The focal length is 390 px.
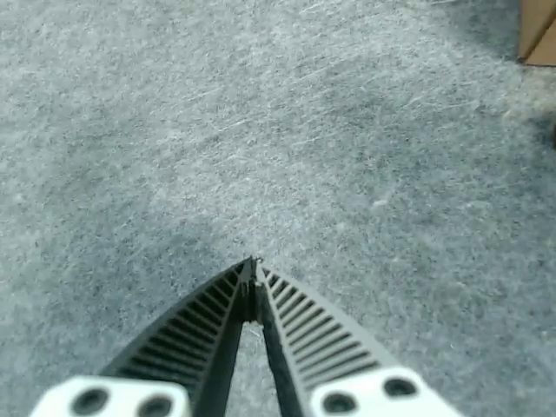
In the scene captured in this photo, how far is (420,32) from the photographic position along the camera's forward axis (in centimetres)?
19.8

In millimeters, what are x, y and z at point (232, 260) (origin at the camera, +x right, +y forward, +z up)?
(-20, 179, -23)

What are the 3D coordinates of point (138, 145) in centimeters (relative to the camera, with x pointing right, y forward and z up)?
(-7.2, 20.5, 3.3)

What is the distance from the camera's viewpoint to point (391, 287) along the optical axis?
16.4 centimetres

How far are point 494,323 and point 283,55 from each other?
159mm

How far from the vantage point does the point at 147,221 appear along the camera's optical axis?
19.1 cm

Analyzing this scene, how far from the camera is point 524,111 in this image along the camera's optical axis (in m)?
0.178

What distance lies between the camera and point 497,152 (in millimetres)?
174

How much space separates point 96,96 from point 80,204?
63 millimetres

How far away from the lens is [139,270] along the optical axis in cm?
18.4

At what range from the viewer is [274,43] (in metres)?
0.210

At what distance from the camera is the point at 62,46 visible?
233mm

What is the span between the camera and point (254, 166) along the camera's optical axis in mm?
191

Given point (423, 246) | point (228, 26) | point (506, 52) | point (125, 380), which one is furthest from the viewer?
point (228, 26)

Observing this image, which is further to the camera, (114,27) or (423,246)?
(114,27)

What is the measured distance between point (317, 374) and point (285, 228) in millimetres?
101

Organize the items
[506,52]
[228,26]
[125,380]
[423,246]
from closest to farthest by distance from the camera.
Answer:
[125,380]
[423,246]
[506,52]
[228,26]

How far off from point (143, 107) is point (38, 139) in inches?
2.42

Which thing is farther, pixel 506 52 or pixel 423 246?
pixel 506 52

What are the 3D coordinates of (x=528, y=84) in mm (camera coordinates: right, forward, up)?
(116, 181, 57)

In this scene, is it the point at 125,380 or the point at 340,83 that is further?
the point at 340,83

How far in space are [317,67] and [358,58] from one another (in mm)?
21

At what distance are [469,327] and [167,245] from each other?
0.135m
